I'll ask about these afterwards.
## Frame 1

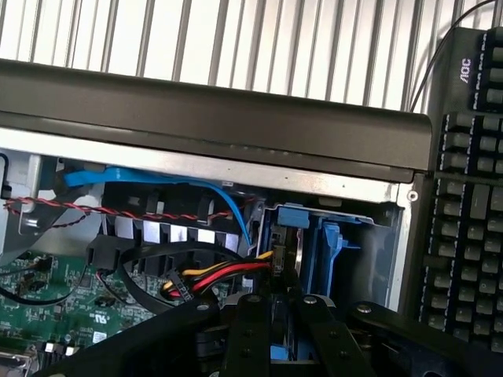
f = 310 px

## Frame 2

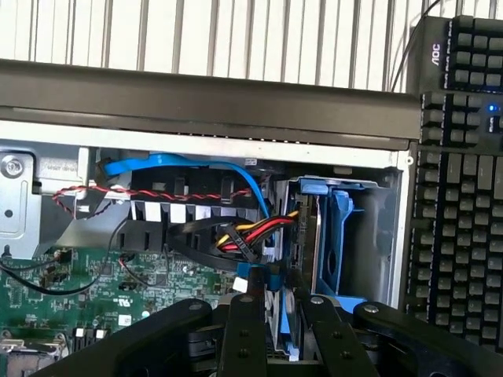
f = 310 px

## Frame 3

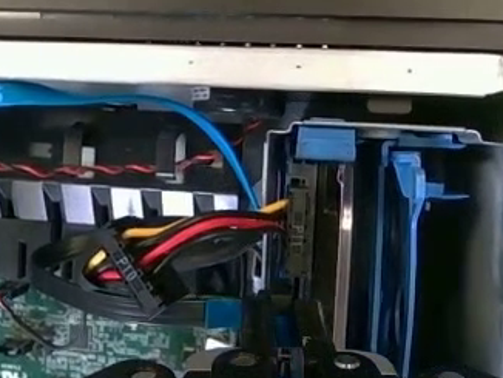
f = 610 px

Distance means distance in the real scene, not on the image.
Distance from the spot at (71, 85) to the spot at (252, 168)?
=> 73 mm.
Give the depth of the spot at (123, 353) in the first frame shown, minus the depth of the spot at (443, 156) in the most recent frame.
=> -128 mm.
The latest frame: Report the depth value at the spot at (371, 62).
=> 154 mm.
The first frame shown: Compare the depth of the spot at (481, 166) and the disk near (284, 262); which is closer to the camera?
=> The disk near (284, 262).
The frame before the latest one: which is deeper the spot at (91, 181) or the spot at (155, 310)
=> The spot at (155, 310).
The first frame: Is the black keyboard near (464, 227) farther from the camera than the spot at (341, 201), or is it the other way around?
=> The black keyboard near (464, 227).
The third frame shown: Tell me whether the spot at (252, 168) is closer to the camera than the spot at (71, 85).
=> No.
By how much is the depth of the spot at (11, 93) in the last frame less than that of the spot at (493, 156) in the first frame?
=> 110 mm.
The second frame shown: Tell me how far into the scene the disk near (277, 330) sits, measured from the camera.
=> 203 mm.
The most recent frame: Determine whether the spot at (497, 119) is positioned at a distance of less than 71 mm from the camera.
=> No.
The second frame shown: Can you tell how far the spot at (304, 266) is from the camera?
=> 204 mm.
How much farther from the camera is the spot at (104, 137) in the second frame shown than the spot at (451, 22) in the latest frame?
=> 28 mm.
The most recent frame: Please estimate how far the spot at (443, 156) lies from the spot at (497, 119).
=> 41 mm.
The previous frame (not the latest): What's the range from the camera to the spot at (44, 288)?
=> 318 mm.
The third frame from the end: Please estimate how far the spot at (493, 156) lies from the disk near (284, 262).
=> 245 mm.
